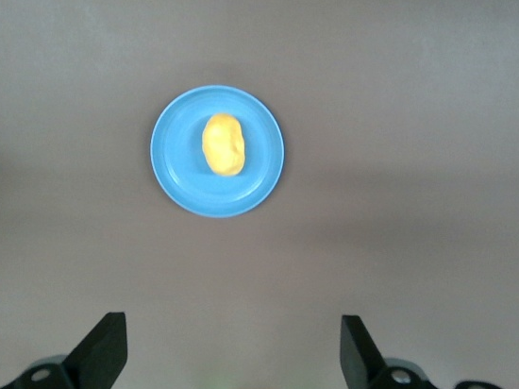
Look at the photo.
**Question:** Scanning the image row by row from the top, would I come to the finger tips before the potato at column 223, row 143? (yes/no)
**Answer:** no

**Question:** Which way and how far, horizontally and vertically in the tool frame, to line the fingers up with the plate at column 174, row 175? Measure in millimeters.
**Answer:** 120 millimeters left and 36 millimeters up

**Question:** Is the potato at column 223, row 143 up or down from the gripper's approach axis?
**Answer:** up

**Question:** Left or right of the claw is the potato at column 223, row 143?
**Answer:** left

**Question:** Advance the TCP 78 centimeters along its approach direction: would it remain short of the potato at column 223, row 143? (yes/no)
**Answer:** no

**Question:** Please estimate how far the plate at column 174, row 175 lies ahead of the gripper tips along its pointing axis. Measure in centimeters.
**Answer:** approximately 40.9 centimeters

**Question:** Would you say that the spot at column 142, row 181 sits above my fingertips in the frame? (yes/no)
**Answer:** yes

